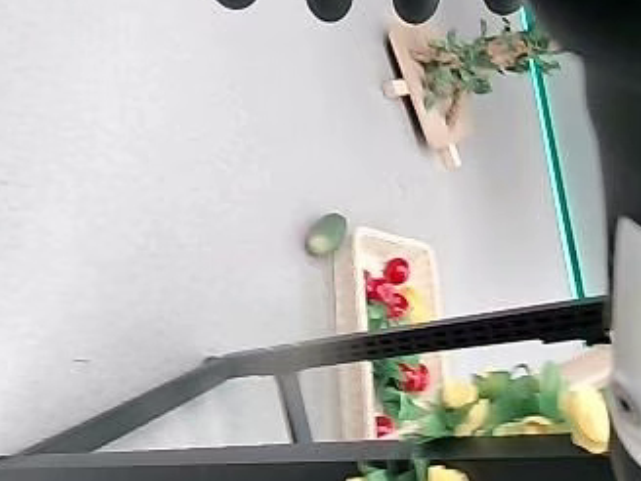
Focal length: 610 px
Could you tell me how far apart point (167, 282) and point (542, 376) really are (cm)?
53.5 centimeters
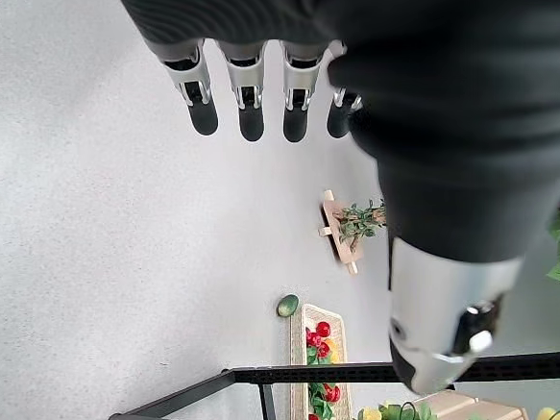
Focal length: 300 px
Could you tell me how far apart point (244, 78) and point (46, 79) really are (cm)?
70.2 centimeters
